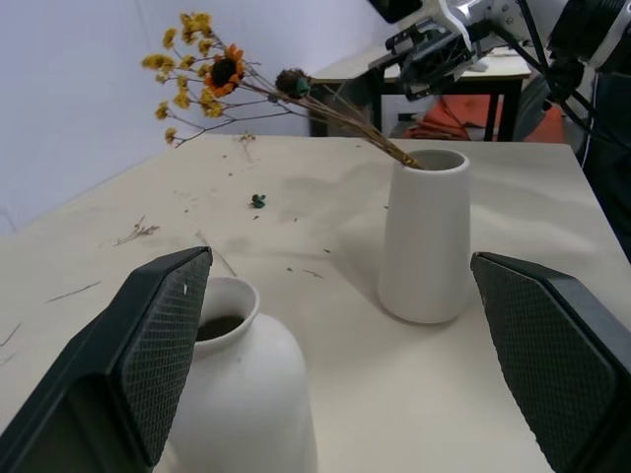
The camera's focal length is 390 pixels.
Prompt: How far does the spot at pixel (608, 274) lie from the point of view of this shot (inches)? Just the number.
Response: 14.4

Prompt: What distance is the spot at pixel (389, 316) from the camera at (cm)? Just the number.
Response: 33.9

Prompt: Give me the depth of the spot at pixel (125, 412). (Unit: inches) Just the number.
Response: 2.4

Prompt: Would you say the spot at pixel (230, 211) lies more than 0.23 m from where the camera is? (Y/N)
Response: Y

